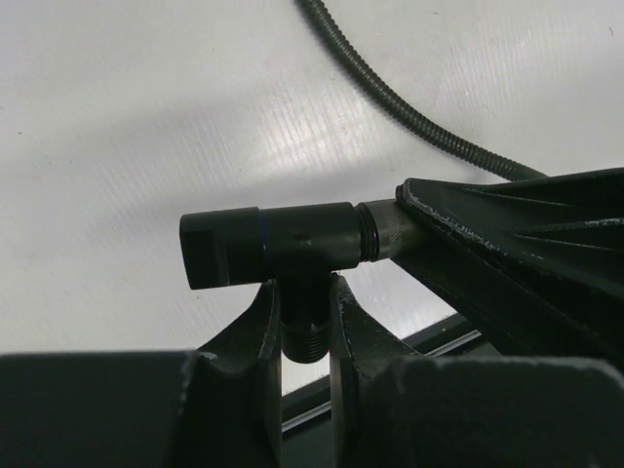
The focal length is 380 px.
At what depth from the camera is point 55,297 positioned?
254 millimetres

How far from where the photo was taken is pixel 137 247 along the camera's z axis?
0.842 ft

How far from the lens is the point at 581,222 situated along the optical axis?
107 millimetres

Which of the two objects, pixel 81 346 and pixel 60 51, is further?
pixel 81 346

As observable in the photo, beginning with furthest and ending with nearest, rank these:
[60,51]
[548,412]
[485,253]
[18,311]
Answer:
[18,311] → [60,51] → [485,253] → [548,412]

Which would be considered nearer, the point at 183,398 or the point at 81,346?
the point at 183,398

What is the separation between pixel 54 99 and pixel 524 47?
0.32 metres

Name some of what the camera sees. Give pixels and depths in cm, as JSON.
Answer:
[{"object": "small black T-shaped fitting", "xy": [283, 254], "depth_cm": 12.0}]

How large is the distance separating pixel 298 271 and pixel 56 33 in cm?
21.7

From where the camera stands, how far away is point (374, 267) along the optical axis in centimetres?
29.6

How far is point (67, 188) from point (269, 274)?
0.19 m

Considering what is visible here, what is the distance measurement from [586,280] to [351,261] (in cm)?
6.4

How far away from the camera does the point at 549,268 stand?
96mm

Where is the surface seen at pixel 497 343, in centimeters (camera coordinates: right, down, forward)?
(5.7, 3.2, 11.8)

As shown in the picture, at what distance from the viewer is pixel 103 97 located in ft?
0.76

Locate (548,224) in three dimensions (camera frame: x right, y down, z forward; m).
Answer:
(0.066, -0.004, 0.108)

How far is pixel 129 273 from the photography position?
0.852ft

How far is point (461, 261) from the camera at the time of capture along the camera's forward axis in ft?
0.39
